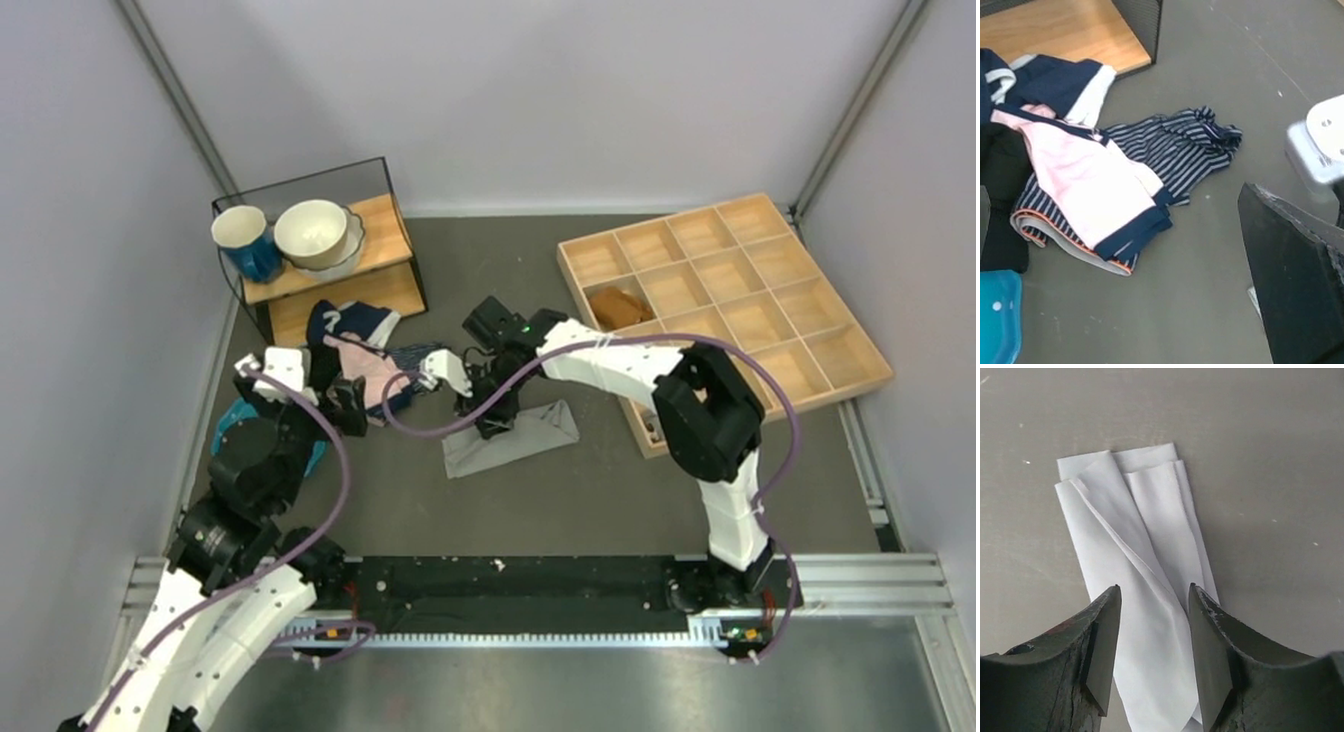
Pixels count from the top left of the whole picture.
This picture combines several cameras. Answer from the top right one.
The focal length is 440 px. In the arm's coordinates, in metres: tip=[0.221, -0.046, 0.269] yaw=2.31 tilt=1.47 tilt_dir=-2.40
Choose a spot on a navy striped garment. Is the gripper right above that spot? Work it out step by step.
Navy striped garment: at (1182, 146)
Going straight down, the gripper lands at: (1115, 336)
Offset right in the image ≈ 0.066 m
Offset up in the image ≈ 0.170 m
Image right, in the arm's axes = (cos(yaw), sin(yaw)) = (cos(2.31), sin(2.31)) = (-0.674, 0.739)
Image up, in the arm's axes = (-sin(yaw), cos(yaw)) = (-0.739, -0.674)
Move = offset right × image right + offset up × image up = 0.066 × (-0.674, 0.739) + 0.170 × (-0.739, -0.674) = (-0.170, -0.066) m
Goal = tip + move = (0.221, -0.046) + (-0.170, -0.066) = (0.051, -0.112) m
Length of the move = √((-0.170)² + (-0.066)²) = 0.182 m
Lined up (within 0.02 m)? 0.182 ≥ 0.02, so no
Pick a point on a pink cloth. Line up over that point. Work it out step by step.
Pink cloth: at (1082, 174)
Going straight down, the gripper lands at: (1115, 336)
Offset right in the image ≈ -0.030 m
Offset up in the image ≈ 0.133 m
Image right, in the arm's axes = (cos(yaw), sin(yaw)) = (cos(2.31), sin(2.31)) = (-0.674, 0.739)
Image up, in the arm's axes = (-sin(yaw), cos(yaw)) = (-0.739, -0.674)
Move = offset right × image right + offset up × image up = -0.030 × (-0.674, 0.739) + 0.133 × (-0.739, -0.674) = (-0.078, -0.112) m
Goal = tip + move = (0.221, -0.046) + (-0.078, -0.112) = (0.143, -0.158) m
Length of the move = √((-0.078)² + (-0.112)²) = 0.136 m
Lined up before the move (within 0.02 m)? 0.136 ≥ 0.02, so no
